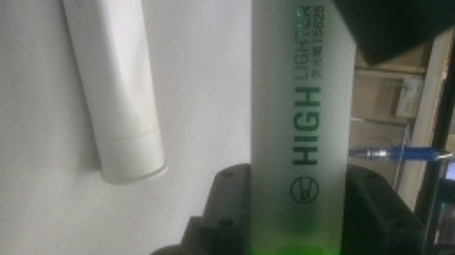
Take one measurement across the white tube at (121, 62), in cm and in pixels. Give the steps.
Actual size ≈ 2.3 cm
Opposite edges: (80, 72), (147, 57)
Size in the image = sqrt((147 - 80)^2 + (72 - 57)^2) = 69 px
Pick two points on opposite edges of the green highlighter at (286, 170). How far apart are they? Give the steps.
Actual size ≈ 1.9 cm
Opposite edges: (252, 170), (346, 170)
Size in the image = 346 - 252 = 94 px
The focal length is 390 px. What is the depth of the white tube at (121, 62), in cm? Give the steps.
Distance from the camera = focal length * actual size / size in the image = 390 * 2.3 / 69 = 13.0 cm
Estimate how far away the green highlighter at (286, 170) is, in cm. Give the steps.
Distance from the camera = focal length * actual size / size in the image = 390 * 1.9 / 94 = 7.9 cm
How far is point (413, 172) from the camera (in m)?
1.524
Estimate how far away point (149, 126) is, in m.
0.144
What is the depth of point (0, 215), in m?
0.124
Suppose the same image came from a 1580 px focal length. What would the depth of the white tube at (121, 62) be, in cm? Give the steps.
Distance from the camera = focal length * actual size / size in the image = 1580 * 2.3 / 69 = 52.7 cm
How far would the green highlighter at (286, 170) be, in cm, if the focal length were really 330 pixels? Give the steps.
Distance from the camera = focal length * actual size / size in the image = 330 * 1.9 / 94 = 6.7 cm
